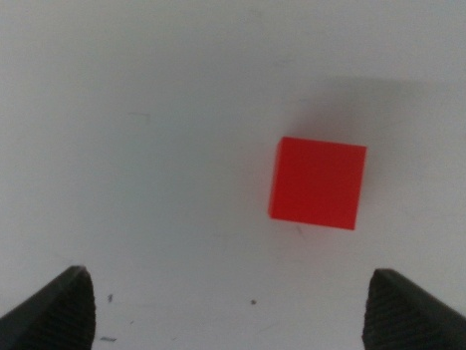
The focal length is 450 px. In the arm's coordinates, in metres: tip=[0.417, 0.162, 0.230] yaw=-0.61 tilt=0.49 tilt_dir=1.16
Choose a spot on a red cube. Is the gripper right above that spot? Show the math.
Red cube: pixel (319, 170)
Where the gripper would land: (244, 264)
Offset right in the image ≈ 0.045 m
Offset up in the image ≈ 0.057 m
Image right, in the arm's axes = (cos(yaw), sin(yaw)) = (cos(-0.61), sin(-0.61)) = (0.820, -0.573)
Image up, in the arm's axes = (-sin(yaw), cos(yaw)) = (0.573, 0.820)
Move = offset right × image right + offset up × image up = 0.045 × (0.820, -0.573) + 0.057 × (0.573, 0.820) = (0.070, 0.021) m
New position = tip + move = (0.417, 0.162) + (0.070, 0.021) = (0.487, 0.183) m
Length of the move = √(0.070² + 0.021²) = 0.073 m
Lined up (within 0.02 m)? 0.073 ≥ 0.02, so no
